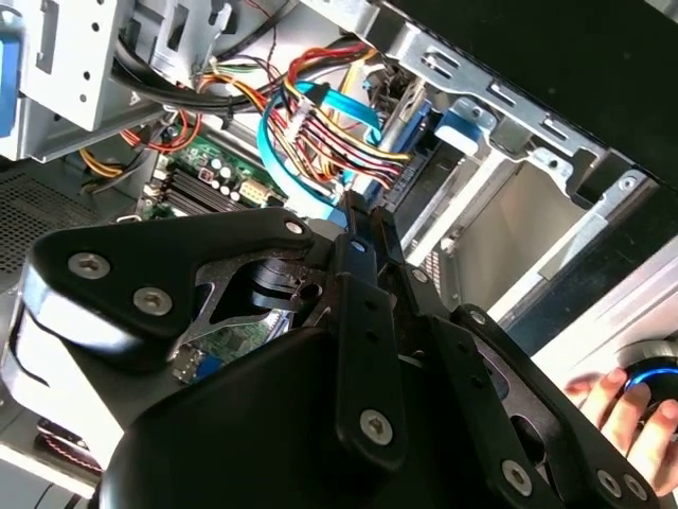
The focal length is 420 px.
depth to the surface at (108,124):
26.1 cm
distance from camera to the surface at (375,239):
14.3 cm
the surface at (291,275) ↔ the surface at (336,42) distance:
17.9 cm
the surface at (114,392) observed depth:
6.6 cm
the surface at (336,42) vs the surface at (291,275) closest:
the surface at (291,275)
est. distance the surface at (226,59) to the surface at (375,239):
23.5 cm
